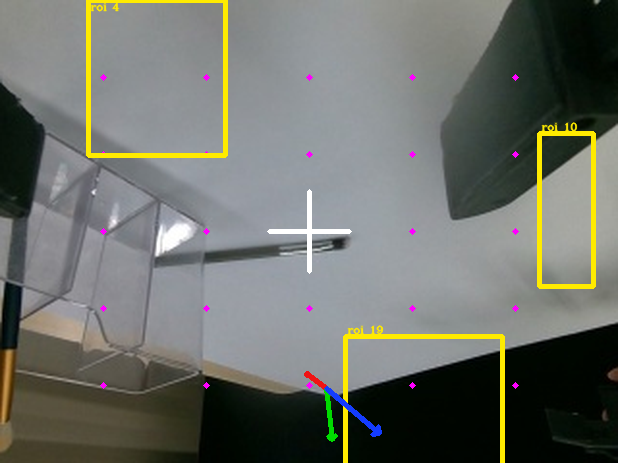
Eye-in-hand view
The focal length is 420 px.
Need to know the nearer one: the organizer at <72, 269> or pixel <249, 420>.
the organizer at <72, 269>
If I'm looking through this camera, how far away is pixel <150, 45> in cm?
17.5 cm
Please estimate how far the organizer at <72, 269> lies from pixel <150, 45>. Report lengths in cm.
10.5 cm
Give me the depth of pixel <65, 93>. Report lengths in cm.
18.8 cm
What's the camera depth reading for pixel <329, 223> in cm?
29.7 cm
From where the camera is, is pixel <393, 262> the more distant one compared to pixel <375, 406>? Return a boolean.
false
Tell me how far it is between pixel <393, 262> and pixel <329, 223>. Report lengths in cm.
8.7 cm
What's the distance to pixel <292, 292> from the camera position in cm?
37.9 cm
